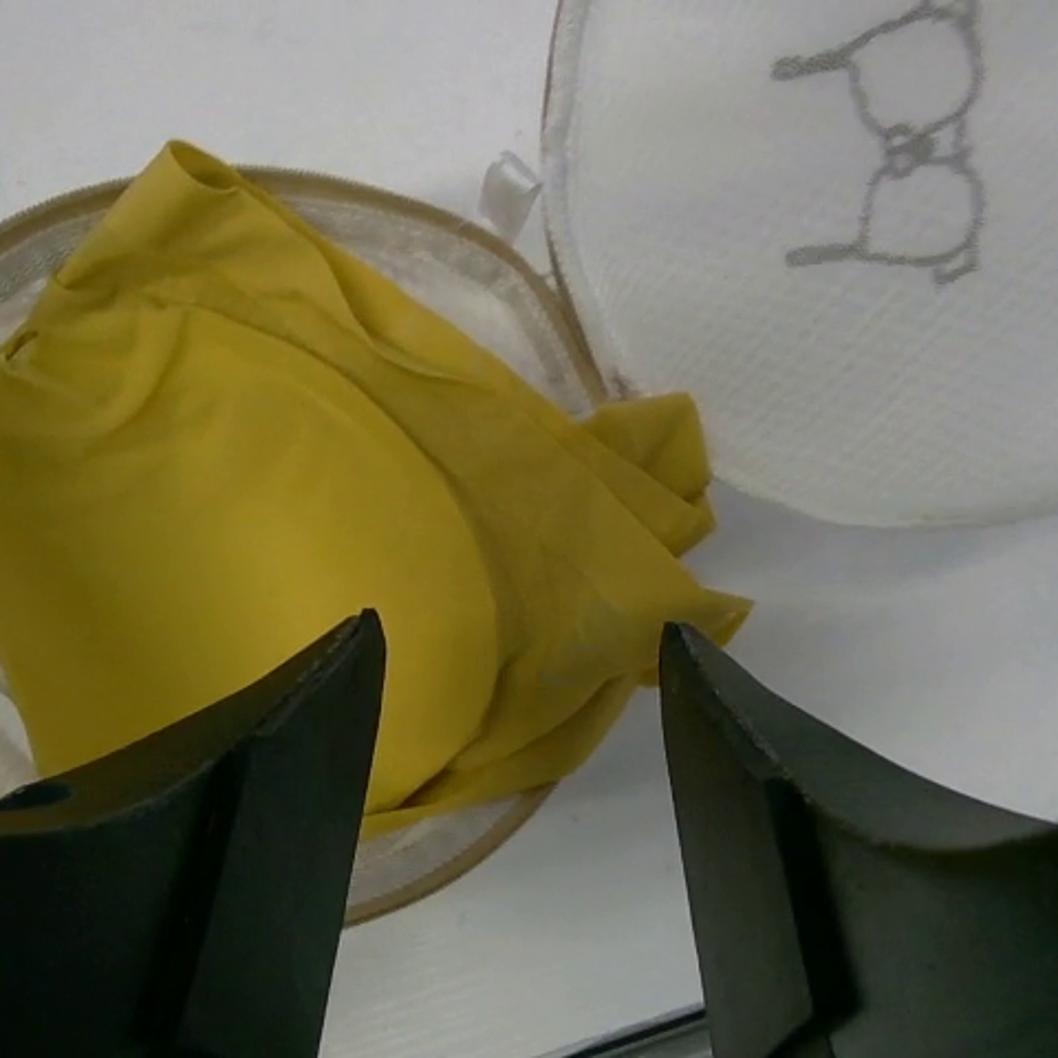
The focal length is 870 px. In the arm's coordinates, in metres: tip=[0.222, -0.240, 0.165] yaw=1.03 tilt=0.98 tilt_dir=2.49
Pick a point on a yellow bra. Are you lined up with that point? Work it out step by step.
Yellow bra: at (228, 446)
Spot straight below the gripper: (497, 630)
Offset right in the image ≈ -0.062 m
Offset up in the image ≈ 0.041 m
Image right, in the arm's axes = (cos(yaw), sin(yaw)) = (cos(1.03), sin(1.03)) = (0.515, 0.857)
Image up, in the arm's axes = (-sin(yaw), cos(yaw)) = (-0.857, 0.515)
Move = offset right × image right + offset up × image up = -0.062 × (0.515, 0.857) + 0.041 × (-0.857, 0.515) = (-0.067, -0.032) m
Goal = tip + move = (0.222, -0.240) + (-0.067, -0.032) = (0.155, -0.272) m
Length of the move = √((-0.067)² + (-0.032)²) = 0.074 m
Lined up (within 0.02 m)? 0.074 ≥ 0.02, so no
